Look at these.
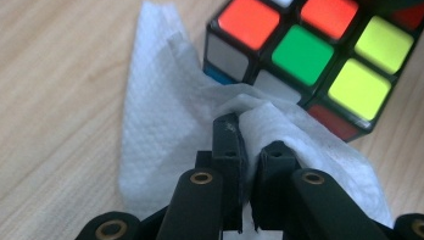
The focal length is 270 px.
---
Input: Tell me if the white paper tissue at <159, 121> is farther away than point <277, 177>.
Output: Yes
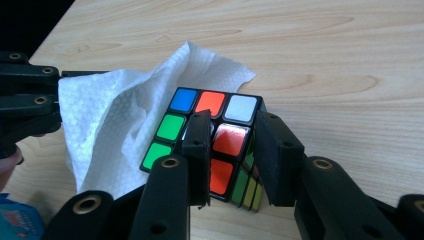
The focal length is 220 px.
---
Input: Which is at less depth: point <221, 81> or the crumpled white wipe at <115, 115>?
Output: The crumpled white wipe at <115, 115>
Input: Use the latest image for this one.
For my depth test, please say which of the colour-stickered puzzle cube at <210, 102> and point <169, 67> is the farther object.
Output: Point <169, 67>
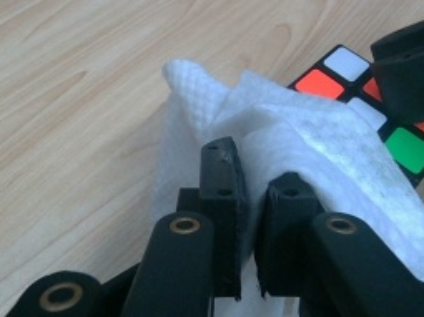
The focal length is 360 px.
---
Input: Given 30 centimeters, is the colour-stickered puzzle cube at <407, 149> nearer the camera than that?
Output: Yes
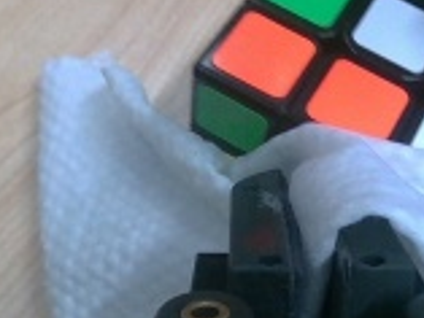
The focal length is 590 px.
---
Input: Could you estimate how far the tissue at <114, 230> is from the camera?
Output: 12.5 centimeters
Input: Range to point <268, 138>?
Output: 10.2 centimeters
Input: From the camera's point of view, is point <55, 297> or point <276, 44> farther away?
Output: Point <55, 297>
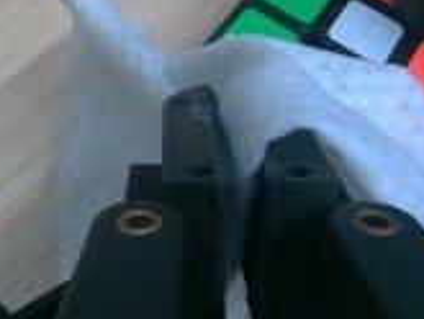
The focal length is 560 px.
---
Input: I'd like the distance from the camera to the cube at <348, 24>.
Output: 12.9 centimeters
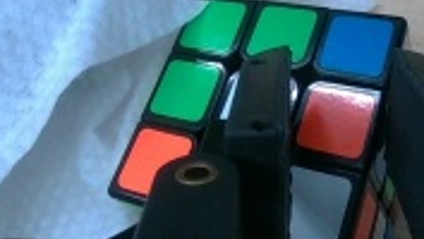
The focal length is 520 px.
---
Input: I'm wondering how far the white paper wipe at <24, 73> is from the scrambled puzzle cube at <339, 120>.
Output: 6.4 centimeters
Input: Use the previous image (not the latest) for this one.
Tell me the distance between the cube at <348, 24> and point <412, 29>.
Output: 1.4 centimeters
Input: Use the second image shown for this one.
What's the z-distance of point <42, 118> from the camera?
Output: 10.8 centimeters
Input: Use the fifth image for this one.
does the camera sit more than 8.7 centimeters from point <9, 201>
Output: Yes
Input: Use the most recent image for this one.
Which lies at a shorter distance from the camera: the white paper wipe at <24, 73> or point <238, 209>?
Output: Point <238, 209>
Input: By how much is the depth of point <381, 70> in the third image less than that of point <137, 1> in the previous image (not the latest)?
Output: 7.2 centimeters
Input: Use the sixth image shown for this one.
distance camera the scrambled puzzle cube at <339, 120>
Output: 9.1 centimeters
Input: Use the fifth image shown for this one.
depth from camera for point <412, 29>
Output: 12.9 centimeters
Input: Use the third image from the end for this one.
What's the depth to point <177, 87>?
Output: 16.8 centimeters
